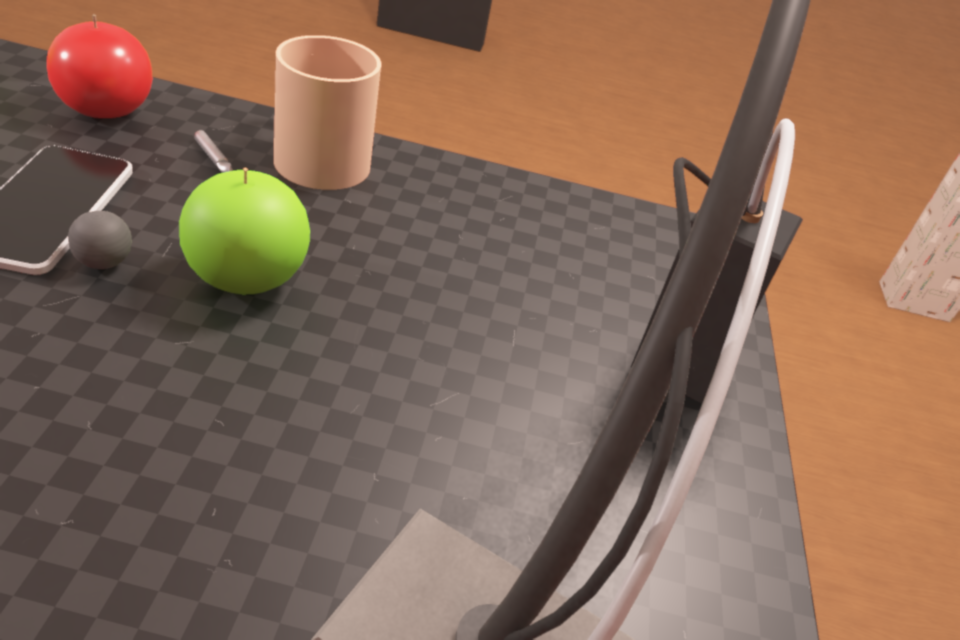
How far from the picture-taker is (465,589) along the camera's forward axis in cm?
32.3

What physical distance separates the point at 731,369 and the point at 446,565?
14.5cm

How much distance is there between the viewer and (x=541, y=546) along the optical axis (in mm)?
270

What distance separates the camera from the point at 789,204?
2.180 m

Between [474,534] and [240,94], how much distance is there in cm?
188.6

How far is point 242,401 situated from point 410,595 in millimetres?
213

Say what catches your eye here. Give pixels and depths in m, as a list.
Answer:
- ball (99, 239): 0.529 m
- phone (53, 204): 0.583 m

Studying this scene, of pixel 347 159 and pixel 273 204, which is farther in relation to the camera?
pixel 347 159

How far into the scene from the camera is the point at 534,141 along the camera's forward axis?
7.188 feet

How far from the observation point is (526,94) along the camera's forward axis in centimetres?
240.0

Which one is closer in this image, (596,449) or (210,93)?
(596,449)

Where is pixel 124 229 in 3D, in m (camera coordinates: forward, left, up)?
(0.542, 0.232, 0.059)

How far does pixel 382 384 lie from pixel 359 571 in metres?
0.133

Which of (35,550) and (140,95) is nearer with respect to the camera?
(35,550)

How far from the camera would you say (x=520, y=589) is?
10.94 inches

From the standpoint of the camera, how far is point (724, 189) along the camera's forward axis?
24.9cm

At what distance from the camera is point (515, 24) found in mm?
2800

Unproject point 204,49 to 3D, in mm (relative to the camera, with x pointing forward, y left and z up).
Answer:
(2251, 746, 732)
